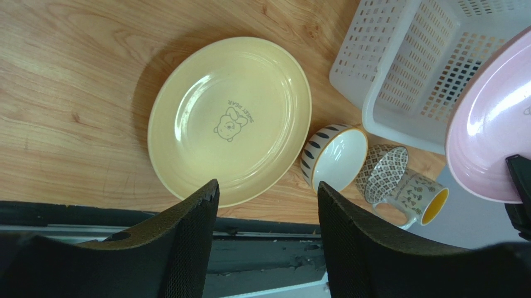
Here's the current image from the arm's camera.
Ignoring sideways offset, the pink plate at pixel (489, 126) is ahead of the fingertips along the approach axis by 10.6 centimeters.
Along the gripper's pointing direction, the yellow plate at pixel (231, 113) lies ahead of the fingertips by 15.1 centimeters.
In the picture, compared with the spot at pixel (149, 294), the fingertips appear higher.
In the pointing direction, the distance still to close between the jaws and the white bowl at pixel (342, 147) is 18.9 centimeters.
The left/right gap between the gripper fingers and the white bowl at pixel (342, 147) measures 11.0 centimeters to the right.
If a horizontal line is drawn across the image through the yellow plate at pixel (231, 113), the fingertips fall below it.
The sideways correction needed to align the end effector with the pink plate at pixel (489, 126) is 21.5 centimeters to the right.
